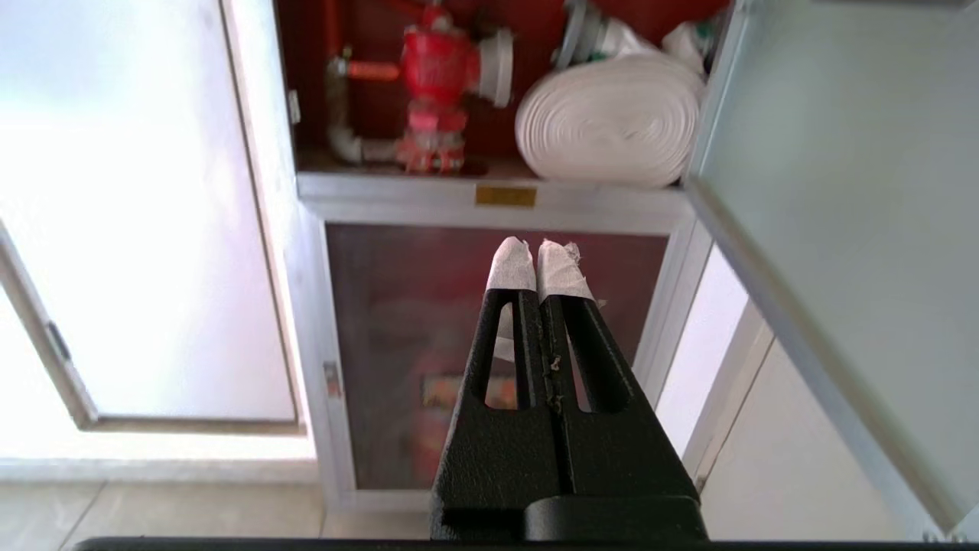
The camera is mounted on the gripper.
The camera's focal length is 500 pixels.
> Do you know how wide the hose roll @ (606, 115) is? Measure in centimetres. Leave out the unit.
17.7
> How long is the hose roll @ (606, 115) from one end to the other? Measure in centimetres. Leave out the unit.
26.4
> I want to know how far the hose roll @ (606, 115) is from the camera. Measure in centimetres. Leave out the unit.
74.7
